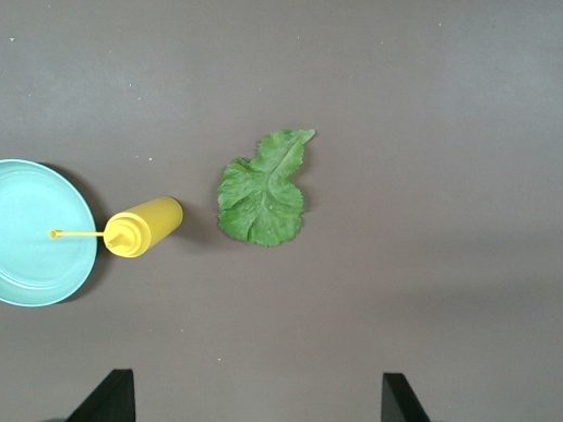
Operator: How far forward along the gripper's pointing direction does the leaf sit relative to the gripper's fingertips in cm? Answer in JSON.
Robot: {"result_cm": 39.5}
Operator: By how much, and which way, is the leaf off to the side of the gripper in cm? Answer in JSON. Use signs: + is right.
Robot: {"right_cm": -2.2}
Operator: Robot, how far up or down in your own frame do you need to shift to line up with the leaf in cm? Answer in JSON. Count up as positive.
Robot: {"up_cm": 4.6}
